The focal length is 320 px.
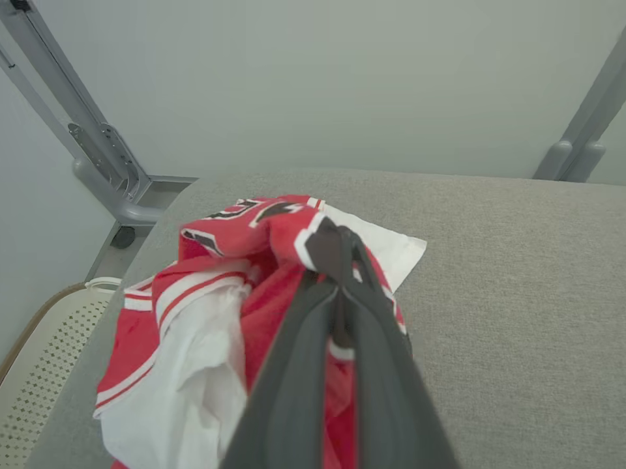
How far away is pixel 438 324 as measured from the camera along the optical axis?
258mm

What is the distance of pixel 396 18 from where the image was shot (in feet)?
1.546

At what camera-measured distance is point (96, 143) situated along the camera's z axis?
2.253ft

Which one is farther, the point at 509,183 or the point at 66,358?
the point at 66,358

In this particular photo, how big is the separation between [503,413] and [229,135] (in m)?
0.676

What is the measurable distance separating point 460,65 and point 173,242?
0.517 meters

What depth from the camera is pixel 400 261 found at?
0.958 ft

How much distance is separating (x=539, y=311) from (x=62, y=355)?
2.368 ft

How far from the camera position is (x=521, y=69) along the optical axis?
1.621ft

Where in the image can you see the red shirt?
(219, 286)

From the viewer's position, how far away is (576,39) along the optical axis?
0.445m

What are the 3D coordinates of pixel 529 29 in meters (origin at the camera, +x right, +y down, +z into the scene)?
(0.329, -0.313, 0.448)

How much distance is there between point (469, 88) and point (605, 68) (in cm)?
21.1

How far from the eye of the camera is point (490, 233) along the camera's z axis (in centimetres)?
30.9

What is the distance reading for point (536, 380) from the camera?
226 mm

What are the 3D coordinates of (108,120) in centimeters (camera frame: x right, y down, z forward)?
(-46.3, -25.8, 72.3)

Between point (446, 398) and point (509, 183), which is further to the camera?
point (509, 183)

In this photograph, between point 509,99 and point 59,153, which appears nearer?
point 509,99
